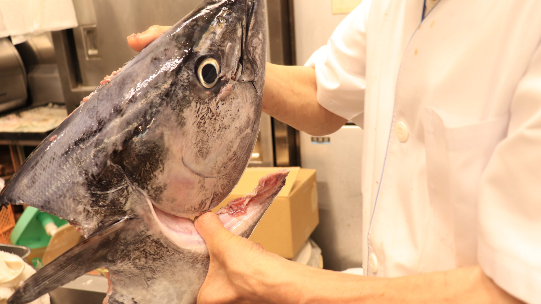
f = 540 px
**Question:** What is the distance between the camera and the cardboard box?
**Answer:** It's about 1.4 m away.

